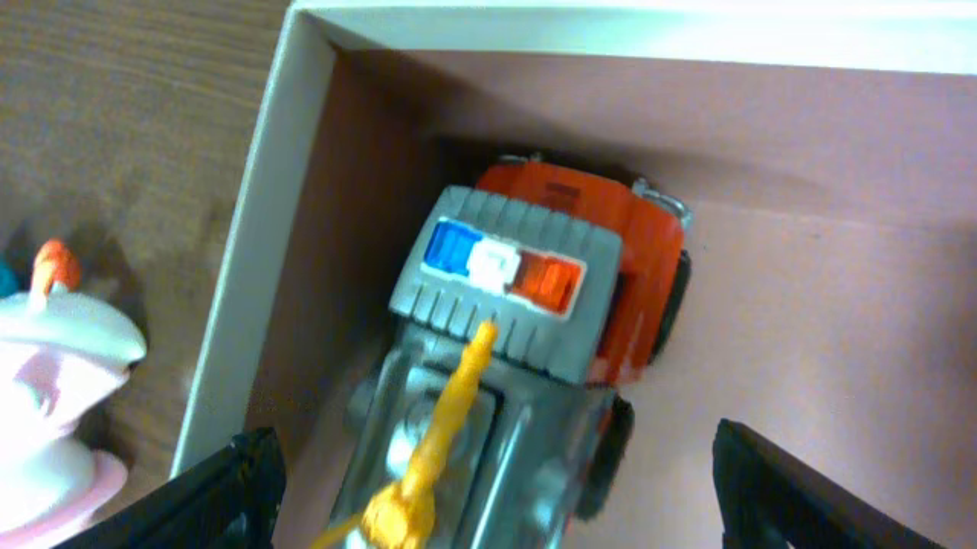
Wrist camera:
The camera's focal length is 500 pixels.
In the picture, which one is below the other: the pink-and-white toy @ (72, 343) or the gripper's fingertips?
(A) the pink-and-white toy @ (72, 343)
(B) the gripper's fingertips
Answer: (B) the gripper's fingertips
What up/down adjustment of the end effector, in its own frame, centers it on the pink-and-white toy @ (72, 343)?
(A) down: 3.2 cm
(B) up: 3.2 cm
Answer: (A) down: 3.2 cm
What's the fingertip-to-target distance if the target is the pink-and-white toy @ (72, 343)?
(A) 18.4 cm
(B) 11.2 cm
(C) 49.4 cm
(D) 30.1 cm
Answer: (A) 18.4 cm
